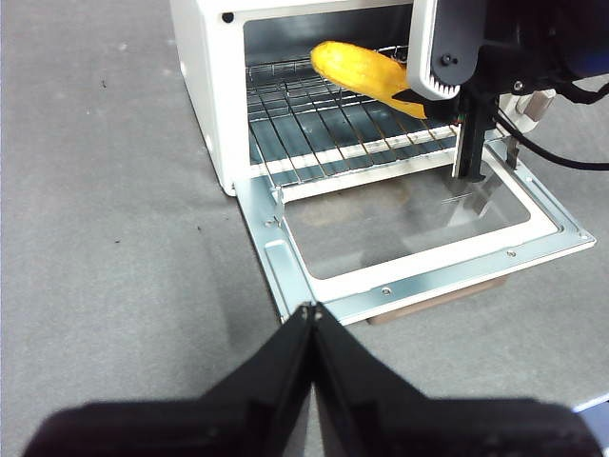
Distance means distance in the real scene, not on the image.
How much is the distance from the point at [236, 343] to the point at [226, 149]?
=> My estimate is 0.161 m.
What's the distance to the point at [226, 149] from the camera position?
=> Somewhere near 0.367 m.
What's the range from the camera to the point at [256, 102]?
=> Around 0.476 m.
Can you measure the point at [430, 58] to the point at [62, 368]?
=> Just about 0.338 m.
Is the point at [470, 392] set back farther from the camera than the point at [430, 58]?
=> yes
